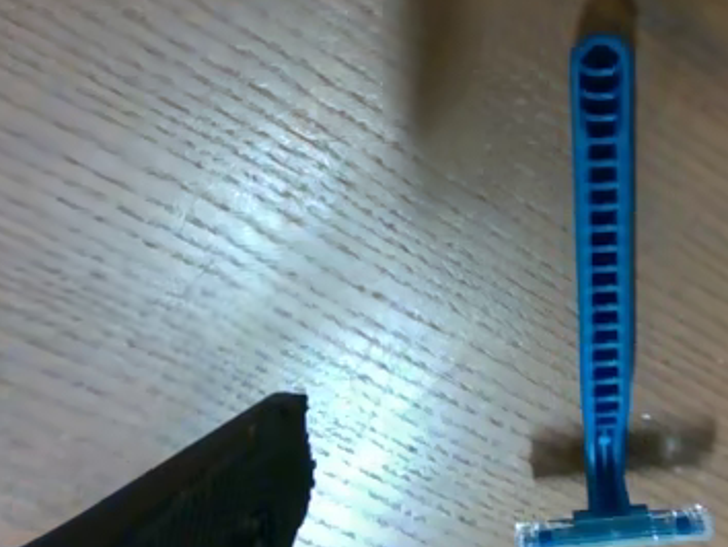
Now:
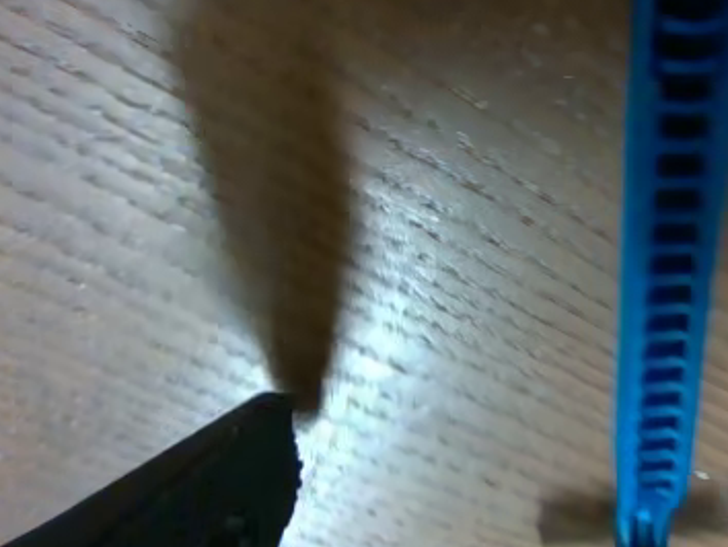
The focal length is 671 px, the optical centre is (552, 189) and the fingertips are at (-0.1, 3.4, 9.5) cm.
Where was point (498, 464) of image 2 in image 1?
[501, 406]
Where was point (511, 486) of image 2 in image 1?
[510, 425]
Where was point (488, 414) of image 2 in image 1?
[493, 363]
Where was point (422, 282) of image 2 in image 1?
[451, 263]
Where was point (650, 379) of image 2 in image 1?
[597, 338]
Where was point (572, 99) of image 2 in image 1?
[540, 142]
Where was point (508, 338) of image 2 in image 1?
[506, 303]
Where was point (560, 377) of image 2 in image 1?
[542, 334]
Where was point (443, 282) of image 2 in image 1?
[463, 262]
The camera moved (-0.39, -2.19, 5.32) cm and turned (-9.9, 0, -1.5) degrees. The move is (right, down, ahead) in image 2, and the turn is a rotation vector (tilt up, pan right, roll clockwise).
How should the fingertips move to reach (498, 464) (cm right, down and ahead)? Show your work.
In image 1: (501, 406)
Lens distortion: small
With the camera's turn undone = (501, 406) rotated by (9.9, 0, 1.5) degrees = (499, 282)
Shift in y = 282 − 464 = -182 px
Pixels from centre = 282 − 189 = 93 px
Depth = (focal length × move down − pixels from centre × move ahead) ÷ shift = (671 × (-2.19) − 93 × 5.32) ÷ (-182) = (-1469.49 − 494.76) ÷ (-182) = -1964.25 ÷ (-182) = 10.8 cm
Right of the camera = (x − centre x) × depth ÷ focal length = (498 − 552) × 10.8 ÷ 671 = -0.9 cm
Down from the camera = (y − centre y) × depth ÷ focal length = (464 − 189) × 10.8 ÷ 671 = 4.4 cm
From the fingertips = (right, down, depth) − fingertips = (-0.9, 4.4, 10.8) − (-0.1, 3.4, 9.5) = (-0.8, 1.0, 1.3) cm
Is that point where the fingertips would close? maybe
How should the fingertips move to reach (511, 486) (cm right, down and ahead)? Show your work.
In image 1: (510, 425)
Lens distortion: small
With the camera's turn undone = (510, 425) rotated by (9.9, 0, 1.5) degrees = (507, 300)
Shift in y = 300 − 486 = -186 px
Pixels from centre = 300 − 189 = 111 px
Depth = (focal length × move down − pixels from centre × move ahead) ÷ shift = (671 × (-2.19) − 111 × 5.32) ÷ (-186) = (-1469.49 − 590.52) ÷ (-186) = -2060.01 ÷ (-186) = 11.1 cm
Right of the camera = (x − centre x) × depth ÷ focal length = (511 − 552) × 11.1 ÷ 671 = -0.7 cm
Down from the camera = (y − centre y) × depth ÷ focal length = (486 − 189) × 11.1 ÷ 671 = 4.9 cm
From the fingertips = (right, down, depth) − fingertips = (-0.7, 4.9, 11.1) − (-0.1, 3.4, 9.5) = (-0.6, 1.5, 1.6) cm
Is that point where the fingertips would close? no
